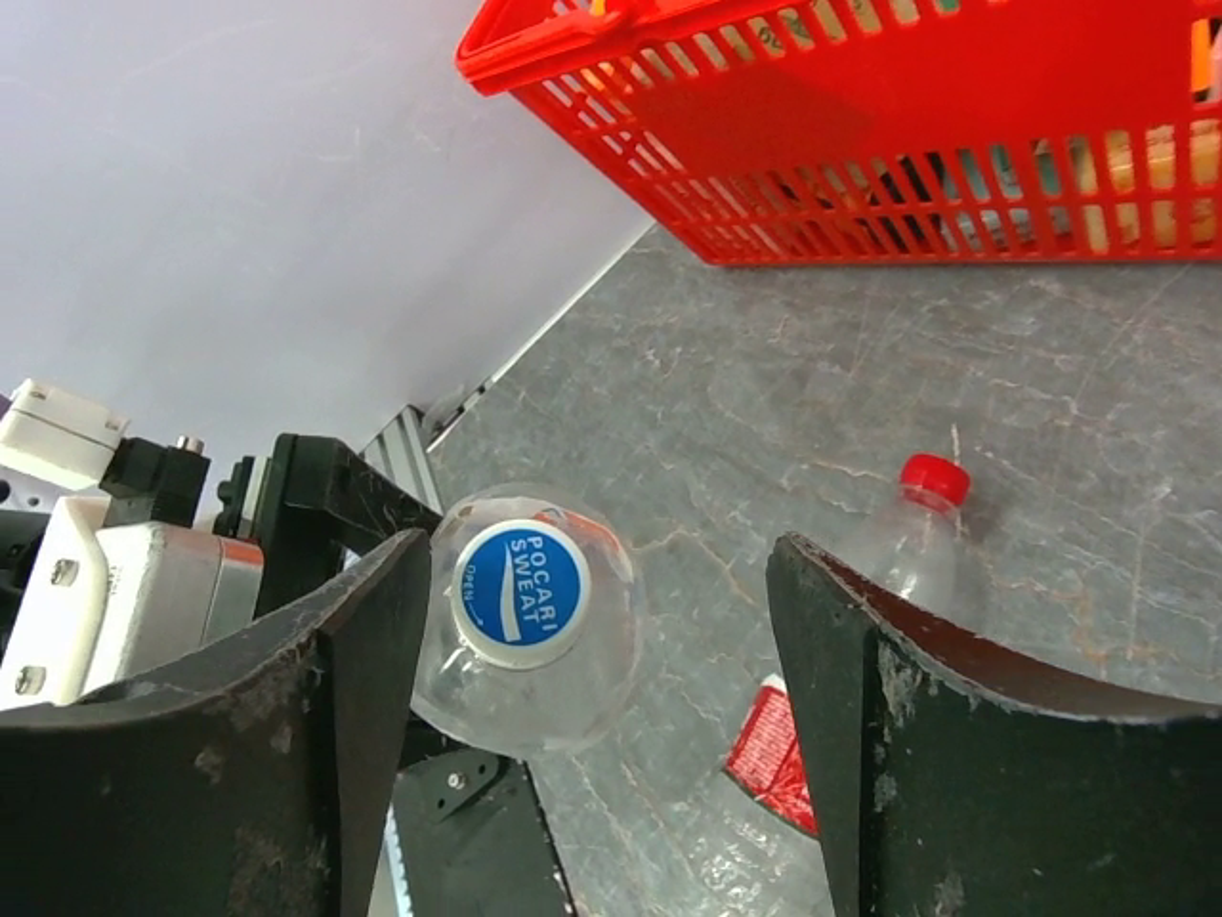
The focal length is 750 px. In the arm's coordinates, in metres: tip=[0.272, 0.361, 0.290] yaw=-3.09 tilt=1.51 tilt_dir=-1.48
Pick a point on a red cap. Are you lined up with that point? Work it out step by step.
Red cap: at (927, 472)
Where the gripper would land if lowered straight down: (955, 783)
Error right in the picture ≈ 0.034 m (measured parallel to the ground, though from here the point appears left of the landing spot)
Error up in the picture ≈ 0.129 m
Picture right, in the arm's axes = (cos(yaw), sin(yaw)) = (cos(-3.09), sin(-3.09)) = (-0.999, -0.052)
Picture up, in the arm's axes = (-sin(yaw), cos(yaw)) = (0.052, -0.999)
Move = error right · picture right + error up · picture up = 0.034 · (-0.999, -0.052) + 0.129 · (0.052, -0.999) = (-0.027, -0.131) m
Goal = tip + move = (0.272, 0.361) + (-0.027, -0.131) = (0.245, 0.230) m
Length of the move = √((-0.027)² + (-0.131)²) = 0.134 m
Lined up (within 0.02 m)? 0.134 ≥ 0.02, so no
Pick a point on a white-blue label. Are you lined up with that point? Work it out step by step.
White-blue label: at (520, 587)
Where the gripper would land if lowered straight down: (955, 783)
Error right in the picture ≈ -0.021 m
Error up in the picture ≈ -0.002 m
Picture right, in the arm's axes = (cos(yaw), sin(yaw)) = (cos(-3.09), sin(-3.09)) = (-0.999, -0.052)
Picture up, in the arm's axes = (-sin(yaw), cos(yaw)) = (0.052, -0.999)
Move = error right · picture right + error up · picture up = -0.021 · (-0.999, -0.052) + (-0.002) · (0.052, -0.999) = (0.021, 0.003) m
Goal = tip + move = (0.272, 0.361) + (0.021, 0.003) = (0.293, 0.364) m
Length of the move = √(0.021² + 0.003²) = 0.021 m
Lined up (within 0.02 m)? 0.021 ≥ 0.02, so no
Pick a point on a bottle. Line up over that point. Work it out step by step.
Bottle: at (527, 663)
Where the gripper would land if lowered straight down: (955, 783)
Error right in the picture ≈ -0.027 m
Error up in the picture ≈ -0.015 m (measured parallel to the ground, though from here the point appears above the landing spot)
Picture right, in the arm's axes = (cos(yaw), sin(yaw)) = (cos(-3.09), sin(-3.09)) = (-0.999, -0.052)
Picture up, in the arm's axes = (-sin(yaw), cos(yaw)) = (0.052, -0.999)
Move = error right · picture right + error up · picture up = -0.027 · (-0.999, -0.052) + (-0.015) · (0.052, -0.999) = (0.026, 0.016) m
Goal = tip + move = (0.272, 0.361) + (0.026, 0.016) = (0.298, 0.377) m
Length of the move = √(0.026² + 0.016²) = 0.031 m
Lined up before the move (within 0.02 m)? 0.031 ≥ 0.02, so no
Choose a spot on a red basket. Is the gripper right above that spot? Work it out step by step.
Red basket: at (808, 132)
Where the gripper would land if lowered straight down: (955, 783)
Error right in the picture ≈ 0.042 m (measured parallel to the ground, though from here the point appears left of the landing spot)
Error up in the picture ≈ 0.282 m
Picture right, in the arm's axes = (cos(yaw), sin(yaw)) = (cos(-3.09), sin(-3.09)) = (-0.999, -0.052)
Picture up, in the arm's axes = (-sin(yaw), cos(yaw)) = (0.052, -0.999)
Move = error right · picture right + error up · picture up = 0.042 · (-0.999, -0.052) + 0.282 · (0.052, -0.999) = (-0.027, -0.284) m
Goal = tip + move = (0.272, 0.361) + (-0.027, -0.284) = (0.245, 0.077) m
Length of the move = √((-0.027)² + (-0.284)²) = 0.285 m
Lined up (within 0.02 m)? 0.285 ≥ 0.02, so no
